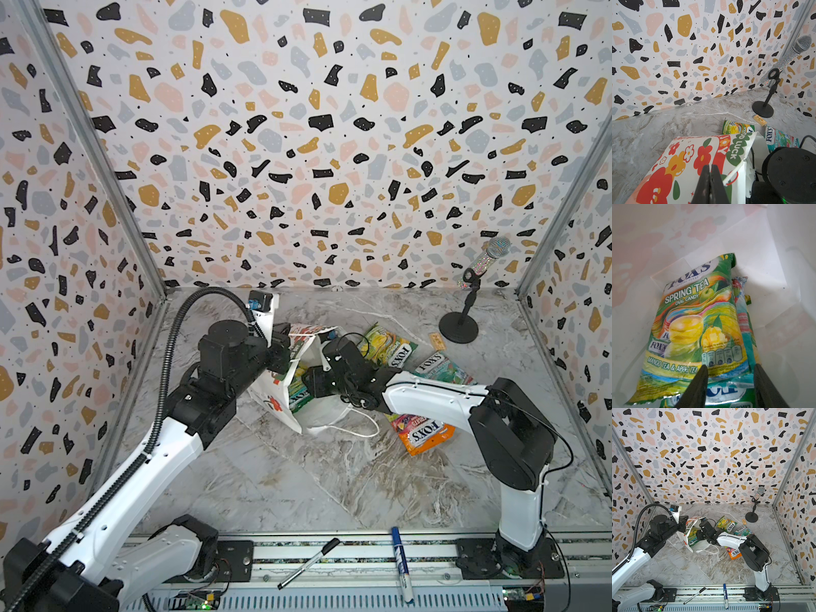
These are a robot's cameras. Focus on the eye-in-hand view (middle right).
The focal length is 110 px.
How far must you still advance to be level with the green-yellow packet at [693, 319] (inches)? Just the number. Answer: 2.3
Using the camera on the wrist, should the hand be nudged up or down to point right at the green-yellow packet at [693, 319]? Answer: up
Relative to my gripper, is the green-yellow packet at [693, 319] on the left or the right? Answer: left
